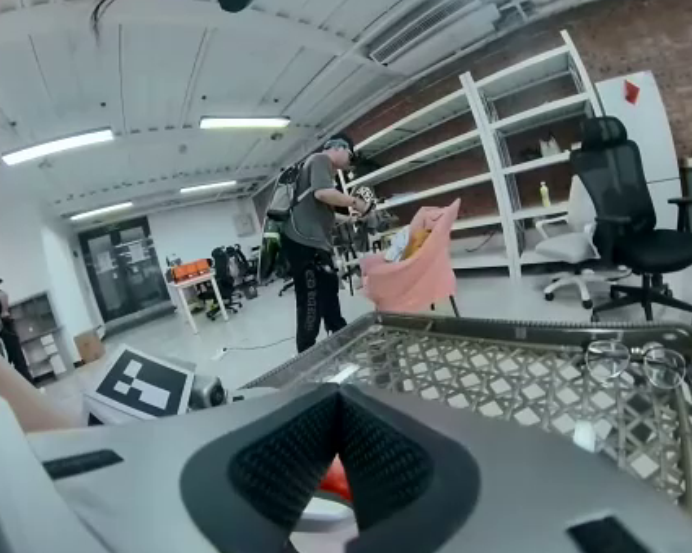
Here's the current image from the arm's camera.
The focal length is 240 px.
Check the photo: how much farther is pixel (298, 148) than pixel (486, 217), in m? approximately 1.85 m
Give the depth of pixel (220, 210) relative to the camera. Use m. approximately 4.71 m
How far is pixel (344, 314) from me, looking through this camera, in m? approximately 2.33 m
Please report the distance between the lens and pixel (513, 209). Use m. approximately 1.87 m
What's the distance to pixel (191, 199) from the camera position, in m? approximately 4.31 m
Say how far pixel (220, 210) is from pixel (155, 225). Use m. approximately 1.36 m
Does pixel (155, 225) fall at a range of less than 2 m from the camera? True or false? false
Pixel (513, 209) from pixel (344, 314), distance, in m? approximately 1.82 m
